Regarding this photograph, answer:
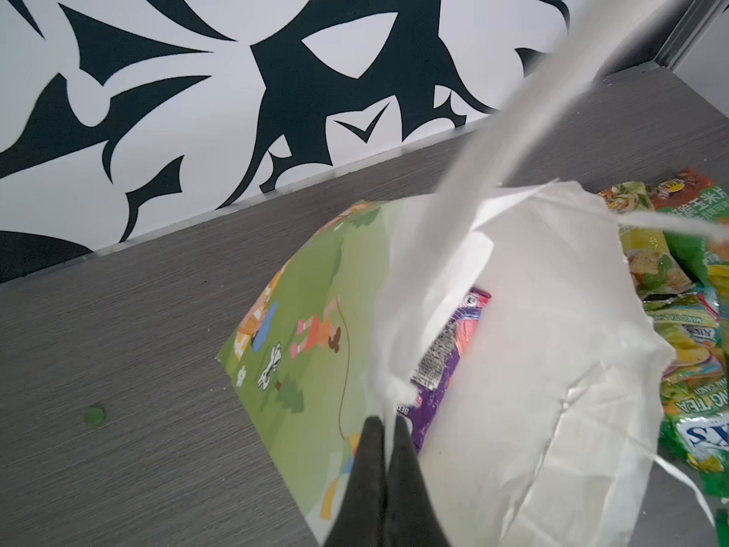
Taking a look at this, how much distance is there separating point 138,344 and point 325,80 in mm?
389

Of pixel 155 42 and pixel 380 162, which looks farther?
pixel 380 162

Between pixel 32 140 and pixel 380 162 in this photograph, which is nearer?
pixel 32 140

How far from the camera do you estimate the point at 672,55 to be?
1.669 ft

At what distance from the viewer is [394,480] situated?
7.2 cm

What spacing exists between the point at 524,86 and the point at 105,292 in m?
0.673

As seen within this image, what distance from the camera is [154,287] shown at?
0.427m

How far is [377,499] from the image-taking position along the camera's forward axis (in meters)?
0.067

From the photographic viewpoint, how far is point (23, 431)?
1.224ft

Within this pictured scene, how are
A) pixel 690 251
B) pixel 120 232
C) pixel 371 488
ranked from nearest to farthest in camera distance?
pixel 371 488 < pixel 690 251 < pixel 120 232

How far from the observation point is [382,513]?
67 mm

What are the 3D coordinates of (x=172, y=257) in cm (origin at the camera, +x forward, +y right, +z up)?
(44.3, -26.6, 2.2)

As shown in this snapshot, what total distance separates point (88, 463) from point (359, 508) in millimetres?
435

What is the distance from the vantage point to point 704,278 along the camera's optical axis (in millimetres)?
324

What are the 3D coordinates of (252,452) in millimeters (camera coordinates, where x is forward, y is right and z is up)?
(337, -117, -176)

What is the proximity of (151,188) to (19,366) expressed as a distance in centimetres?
25.1

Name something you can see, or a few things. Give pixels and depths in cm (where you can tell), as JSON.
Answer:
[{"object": "small green bead", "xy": [94, 416], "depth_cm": 36.8}, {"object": "purple snack packet", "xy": [442, 354]}]

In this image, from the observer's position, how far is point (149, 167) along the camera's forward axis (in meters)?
0.408
